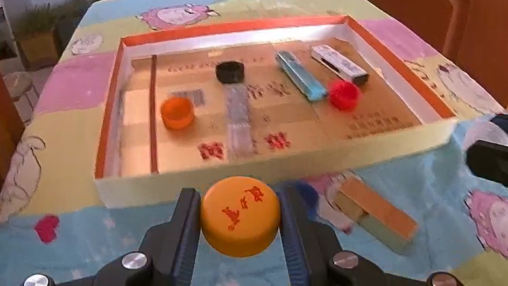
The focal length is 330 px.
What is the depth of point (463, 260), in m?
0.176
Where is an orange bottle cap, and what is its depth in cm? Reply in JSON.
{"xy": [177, 111], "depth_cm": 28.6}
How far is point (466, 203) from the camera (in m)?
0.213
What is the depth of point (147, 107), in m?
0.308
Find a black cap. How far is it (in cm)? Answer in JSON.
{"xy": [231, 72], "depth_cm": 33.2}
